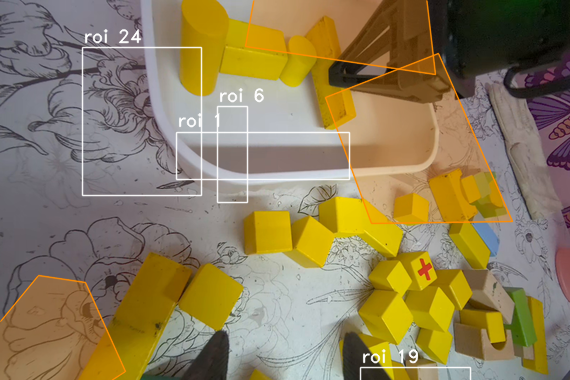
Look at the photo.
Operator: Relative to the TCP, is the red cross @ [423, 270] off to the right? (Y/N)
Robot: Y.
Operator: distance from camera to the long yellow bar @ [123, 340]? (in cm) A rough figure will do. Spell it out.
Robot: Fourteen centimetres.
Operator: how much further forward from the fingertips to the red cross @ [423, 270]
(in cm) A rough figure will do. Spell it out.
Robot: Twelve centimetres.
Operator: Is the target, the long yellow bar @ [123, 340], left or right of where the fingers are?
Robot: Left.
